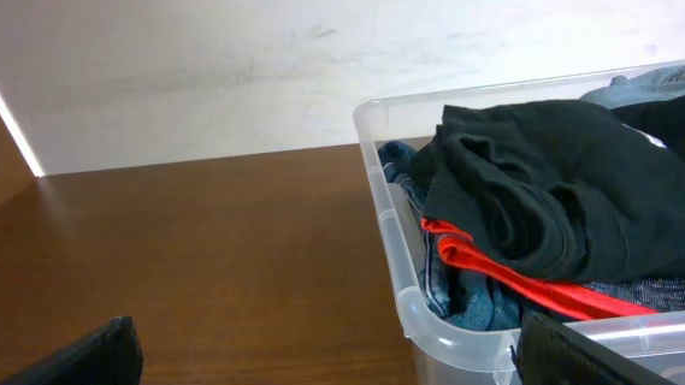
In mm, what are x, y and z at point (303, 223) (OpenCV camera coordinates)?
(-44, 35, 444)

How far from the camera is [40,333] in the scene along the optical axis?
33.6cm

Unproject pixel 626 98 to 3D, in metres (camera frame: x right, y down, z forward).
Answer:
(0.232, -0.077, 0.322)

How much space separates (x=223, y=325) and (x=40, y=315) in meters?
0.190

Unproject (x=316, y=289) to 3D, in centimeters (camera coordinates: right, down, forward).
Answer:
(-2.4, 8.7, 35.0)

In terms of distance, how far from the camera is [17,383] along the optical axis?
0.201ft

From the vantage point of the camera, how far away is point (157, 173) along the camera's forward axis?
0.618 meters

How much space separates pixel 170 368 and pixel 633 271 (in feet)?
1.000

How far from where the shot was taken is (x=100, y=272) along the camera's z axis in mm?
405

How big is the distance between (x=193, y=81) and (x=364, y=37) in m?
0.267

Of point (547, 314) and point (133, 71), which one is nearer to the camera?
point (547, 314)

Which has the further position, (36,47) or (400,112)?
(36,47)

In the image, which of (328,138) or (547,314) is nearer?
(547,314)

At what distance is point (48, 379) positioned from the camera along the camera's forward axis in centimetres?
6.3

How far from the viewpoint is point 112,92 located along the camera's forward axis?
60.4 centimetres

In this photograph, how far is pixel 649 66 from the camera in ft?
1.138

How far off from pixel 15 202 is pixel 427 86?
66.2 centimetres

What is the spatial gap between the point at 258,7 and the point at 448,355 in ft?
1.732

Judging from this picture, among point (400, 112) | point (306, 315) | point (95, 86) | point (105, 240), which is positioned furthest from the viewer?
point (95, 86)

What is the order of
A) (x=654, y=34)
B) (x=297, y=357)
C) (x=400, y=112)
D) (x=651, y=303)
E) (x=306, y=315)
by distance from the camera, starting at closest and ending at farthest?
(x=651, y=303)
(x=297, y=357)
(x=306, y=315)
(x=400, y=112)
(x=654, y=34)

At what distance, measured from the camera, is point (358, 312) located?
0.321m

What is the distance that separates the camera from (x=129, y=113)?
2.038 ft

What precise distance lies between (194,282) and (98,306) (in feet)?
0.298
